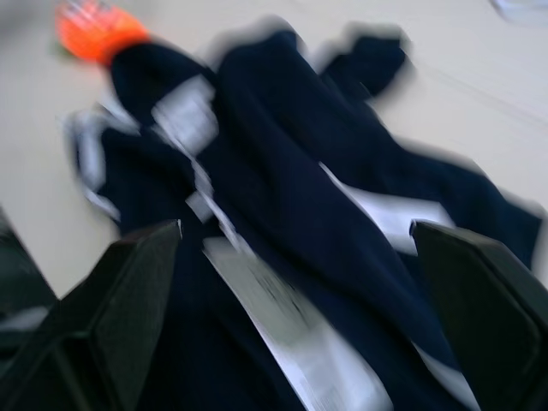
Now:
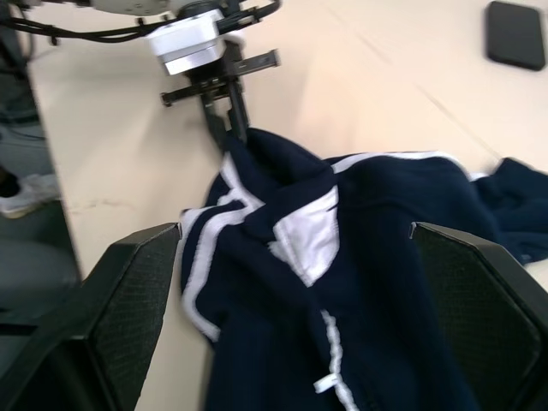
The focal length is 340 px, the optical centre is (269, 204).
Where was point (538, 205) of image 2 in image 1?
[386, 65]
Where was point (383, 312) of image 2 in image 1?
[243, 151]
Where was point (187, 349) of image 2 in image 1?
[106, 238]
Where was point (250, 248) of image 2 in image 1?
[133, 137]
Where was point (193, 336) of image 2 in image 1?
[109, 227]
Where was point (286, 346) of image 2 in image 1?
[170, 196]
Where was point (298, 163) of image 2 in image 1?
[172, 74]
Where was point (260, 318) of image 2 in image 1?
[149, 184]
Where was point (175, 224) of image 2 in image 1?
on the gripper
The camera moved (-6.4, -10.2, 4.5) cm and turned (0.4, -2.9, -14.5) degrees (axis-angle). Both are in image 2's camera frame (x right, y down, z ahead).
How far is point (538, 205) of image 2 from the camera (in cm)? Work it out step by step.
Match in image 1: (386, 65)
Lens distortion: small
Corrected for the turn = (386, 65) rotated by (-0.4, 2.9, 14.5) degrees = (437, 101)
Parallax in y = 101 - 205 = -104 px
Pixels from centre = 101 - 204 = -103 px
Depth = (focal length * move down - pixels from centre * move ahead) / parallax = (340 * (-10.2) - (-103) * 4.5) / (-104) = (-3468 - (-463.5)) / (-104) = -3004.5 / (-104) = 28.9 cm
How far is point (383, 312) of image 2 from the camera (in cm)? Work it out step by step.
Match in image 1: (243, 151)
Lens distortion: small
Corrected for the turn = (243, 151) rotated by (-0.4, 2.9, 14.5) degrees = (274, 151)
Parallax in y = 151 - 312 = -161 px
Pixels from centre = 151 - 204 = -53 px
Depth = (focal length * move down - pixels from centre * move ahead) / parallax = (340 * (-10.2) - (-53) * 4.5) / (-161) = (-3468 - (-238.5)) / (-161) = -3229.5 / (-161) = 20.1 cm
